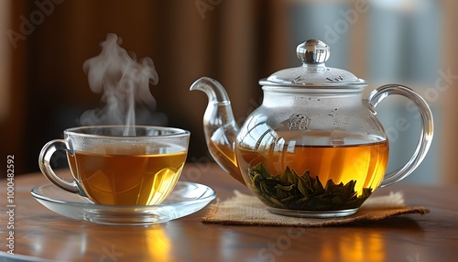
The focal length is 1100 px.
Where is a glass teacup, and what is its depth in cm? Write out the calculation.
Location: (119, 162)
Endpoints: (38, 164), (185, 160)
Size in pixels = √((185 − 38)² + (164 − 160)²) = 147 px
Physical size ≈ 11.6 cm
Depth = focal length × physical size ÷ size in pixels = 1100 × 11.6 ÷ 147 = 86.8 cm
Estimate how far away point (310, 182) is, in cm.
85.8
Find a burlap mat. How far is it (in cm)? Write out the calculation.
Location: (263, 216)
Endpoints: (202, 218), (428, 209)
Size in pixels = √((428 − 202)² + (218 − 209)²) = 226 px
Physical size ≈ 18.6 cm
Depth = focal length × physical size ÷ size in pixels = 1100 × 18.6 ÷ 226 = 90.5 cm
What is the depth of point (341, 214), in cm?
88.6
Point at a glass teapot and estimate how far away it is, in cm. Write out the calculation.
Location: (310, 138)
Endpoints: (205, 131), (429, 146)
Size in pixels = √((429 − 205)² + (146 − 131)²) = 225 px
Physical size ≈ 18.0 cm
Depth = focal length × physical size ÷ size in pixels = 1100 × 18.0 ÷ 225 = 88.0 cm
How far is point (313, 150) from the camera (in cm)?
85.6
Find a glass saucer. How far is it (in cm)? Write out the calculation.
Location: (126, 212)
Endpoints: (38, 201), (214, 196)
Size in pixels = √((214 − 38)² + (201 − 196)²) = 176 px
Physical size ≈ 13.6 cm
Depth = focal length × physical size ÷ size in pixels = 1100 × 13.6 ÷ 176 = 85.0 cm
